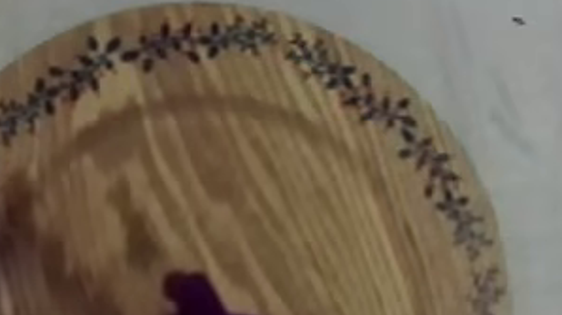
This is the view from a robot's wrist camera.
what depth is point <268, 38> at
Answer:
42.4 cm
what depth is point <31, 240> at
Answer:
36.1 cm
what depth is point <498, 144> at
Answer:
44.1 cm
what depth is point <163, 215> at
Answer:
38.3 cm
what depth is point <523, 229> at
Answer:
43.1 cm
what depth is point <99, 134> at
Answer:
38.4 cm
